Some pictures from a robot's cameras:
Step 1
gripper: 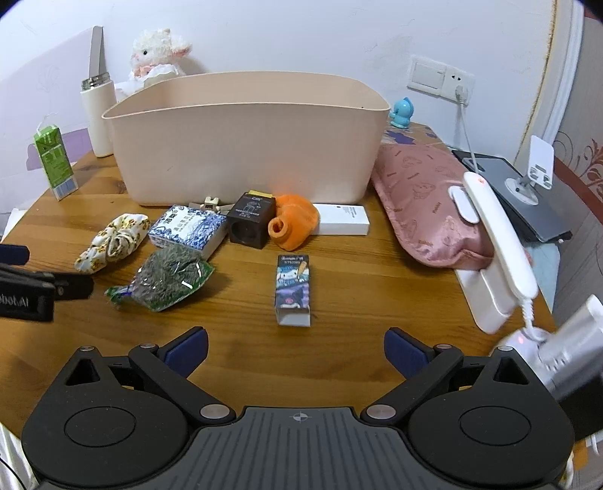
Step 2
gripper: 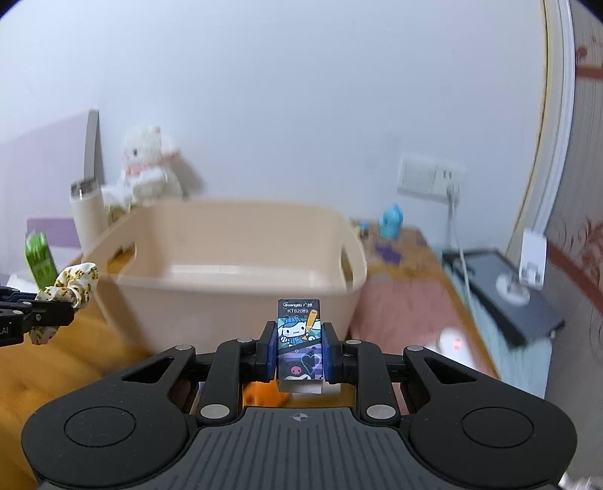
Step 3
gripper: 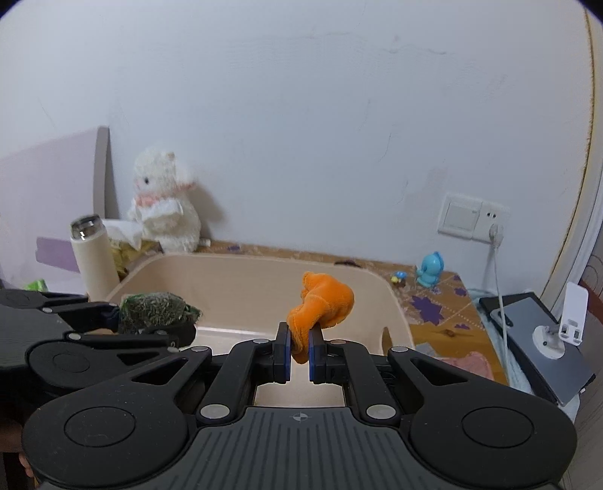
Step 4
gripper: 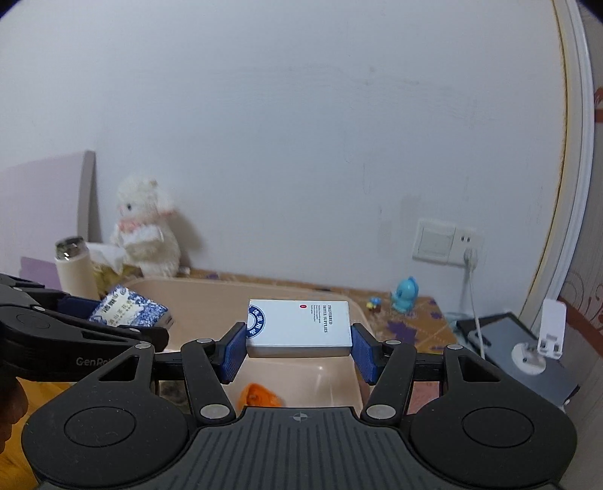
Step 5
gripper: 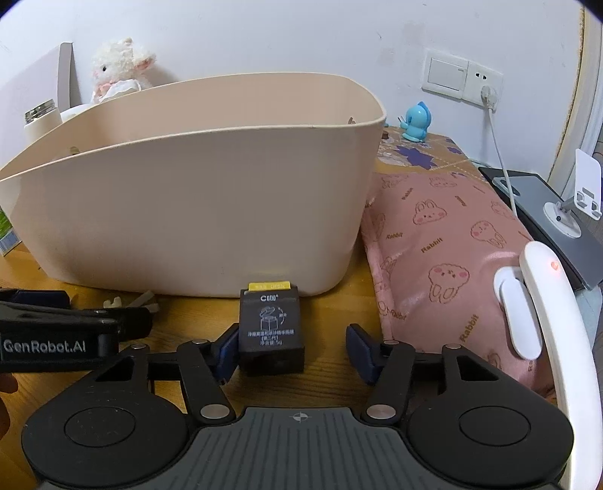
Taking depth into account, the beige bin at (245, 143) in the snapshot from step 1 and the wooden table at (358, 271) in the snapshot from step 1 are 14.8 centimetres apart.
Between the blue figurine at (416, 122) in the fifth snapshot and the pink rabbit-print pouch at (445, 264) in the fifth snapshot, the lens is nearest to the pink rabbit-print pouch.
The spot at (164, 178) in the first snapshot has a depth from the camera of 24.7 centimetres.
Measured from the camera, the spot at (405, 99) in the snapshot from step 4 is 45.0 centimetres away.
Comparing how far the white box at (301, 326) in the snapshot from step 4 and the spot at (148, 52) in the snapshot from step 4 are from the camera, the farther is the spot at (148, 52) in the snapshot from step 4.
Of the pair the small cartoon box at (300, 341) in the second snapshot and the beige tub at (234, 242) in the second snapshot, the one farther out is the beige tub.
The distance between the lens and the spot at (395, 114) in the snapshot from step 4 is 46.4 centimetres.
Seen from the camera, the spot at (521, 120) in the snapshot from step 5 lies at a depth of 40.0 centimetres.
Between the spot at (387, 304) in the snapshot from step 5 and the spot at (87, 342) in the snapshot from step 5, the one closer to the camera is the spot at (87, 342) in the snapshot from step 5.
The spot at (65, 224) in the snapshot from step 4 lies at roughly 52.0 centimetres from the camera.
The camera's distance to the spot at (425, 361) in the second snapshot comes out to 8.3 centimetres.
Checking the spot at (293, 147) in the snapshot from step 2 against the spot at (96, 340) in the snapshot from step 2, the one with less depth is the spot at (96, 340) in the snapshot from step 2.
